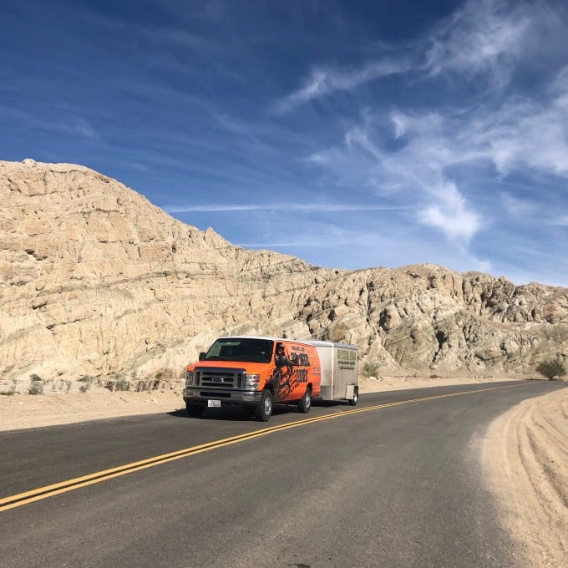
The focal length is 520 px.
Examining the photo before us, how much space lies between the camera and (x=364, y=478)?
783cm

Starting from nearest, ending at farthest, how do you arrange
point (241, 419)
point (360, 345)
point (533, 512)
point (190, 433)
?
point (533, 512)
point (190, 433)
point (241, 419)
point (360, 345)

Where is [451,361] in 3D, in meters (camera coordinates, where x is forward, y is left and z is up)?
(74.06, -23.70, -10.93)

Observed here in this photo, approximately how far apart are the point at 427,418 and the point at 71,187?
242 feet

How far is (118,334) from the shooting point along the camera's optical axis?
61156 millimetres

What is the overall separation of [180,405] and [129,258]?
57.0 metres

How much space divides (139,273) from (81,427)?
61026mm

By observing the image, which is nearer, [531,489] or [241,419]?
[531,489]

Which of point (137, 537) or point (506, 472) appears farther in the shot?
point (506, 472)

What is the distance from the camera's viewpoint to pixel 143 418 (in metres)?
14.0

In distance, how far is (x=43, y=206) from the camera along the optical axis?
71.5 m

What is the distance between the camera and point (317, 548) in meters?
4.85

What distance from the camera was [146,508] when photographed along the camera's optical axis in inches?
227

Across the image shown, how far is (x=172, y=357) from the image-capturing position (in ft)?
200

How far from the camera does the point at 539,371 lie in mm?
68375

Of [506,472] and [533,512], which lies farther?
[506,472]

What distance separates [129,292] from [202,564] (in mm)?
65516

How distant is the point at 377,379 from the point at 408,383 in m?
2.62

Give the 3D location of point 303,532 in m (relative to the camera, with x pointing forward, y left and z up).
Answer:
(5.25, -0.20, -2.49)

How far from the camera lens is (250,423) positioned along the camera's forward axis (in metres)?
13.7

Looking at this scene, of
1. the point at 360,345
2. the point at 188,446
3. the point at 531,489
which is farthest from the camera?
the point at 360,345

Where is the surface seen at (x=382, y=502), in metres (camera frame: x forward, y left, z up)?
(6.54, -1.24, -2.73)

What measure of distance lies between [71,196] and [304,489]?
78.0 metres
